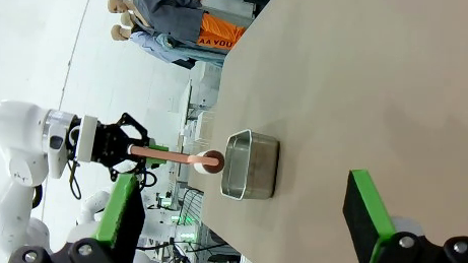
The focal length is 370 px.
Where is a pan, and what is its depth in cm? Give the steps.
Location: (251, 163)
Opposite edges: (246, 199), (255, 132)
Size in pixels = sqrt((255 - 246)**2 + (199 - 132)**2) = 68 px
True size ~ 11.6 cm
Depth = focal length * true size / size in pixels = 370 * 11.6 / 68 = 63.1 cm
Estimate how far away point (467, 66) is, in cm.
26.3
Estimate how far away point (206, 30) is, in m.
3.585
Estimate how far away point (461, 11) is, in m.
0.278
